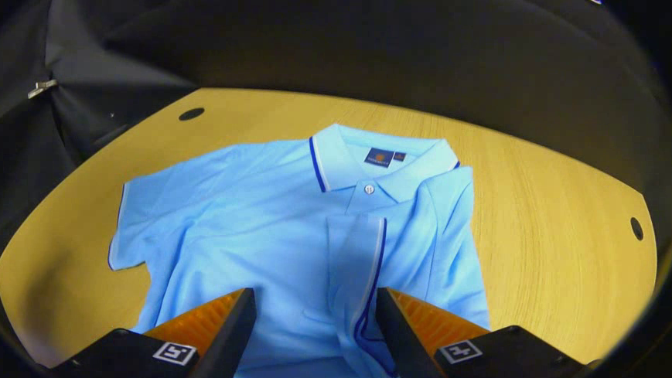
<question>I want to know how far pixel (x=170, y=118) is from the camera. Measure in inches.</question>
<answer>It's roughly 14.5 in from the lens.</answer>
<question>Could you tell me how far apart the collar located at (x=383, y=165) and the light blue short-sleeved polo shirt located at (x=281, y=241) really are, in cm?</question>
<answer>14.8 cm</answer>
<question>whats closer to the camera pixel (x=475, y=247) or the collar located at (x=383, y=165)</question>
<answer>The nearer one is pixel (x=475, y=247).</answer>
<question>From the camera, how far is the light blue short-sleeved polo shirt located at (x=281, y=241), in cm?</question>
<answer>19.2 cm.</answer>
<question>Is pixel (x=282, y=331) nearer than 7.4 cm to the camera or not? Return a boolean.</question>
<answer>false</answer>
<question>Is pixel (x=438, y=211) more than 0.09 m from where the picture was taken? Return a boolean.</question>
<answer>true</answer>
